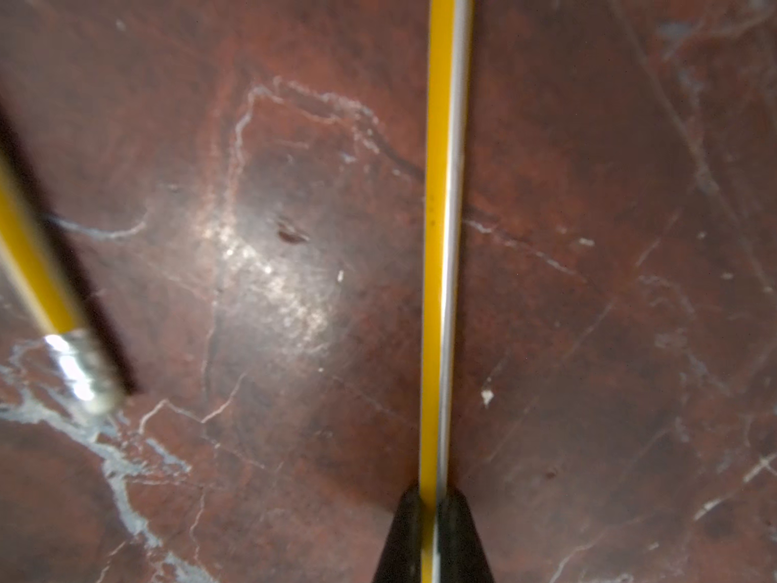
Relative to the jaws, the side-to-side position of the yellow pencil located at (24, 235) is 8.3 cm to the left.
